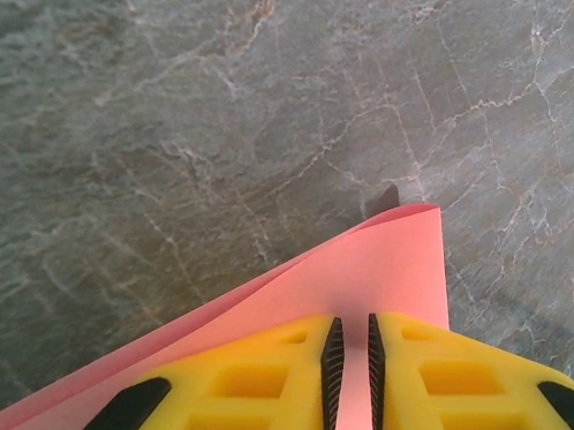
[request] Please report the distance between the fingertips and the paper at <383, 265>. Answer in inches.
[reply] about 0.6 in
